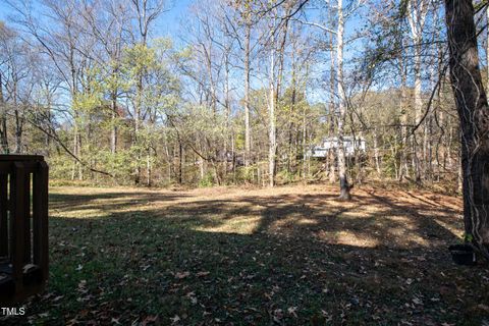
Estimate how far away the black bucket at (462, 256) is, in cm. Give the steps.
Edge pixels: (450, 254), (475, 254)
True size ≈ 34.8 cm
Size in pixels = 475 - 450 = 25 px
Focal length ≈ 280 px
Depth = focal length * true size / size in pixels = 280 * 34.8 / 25 = 389.8 cm
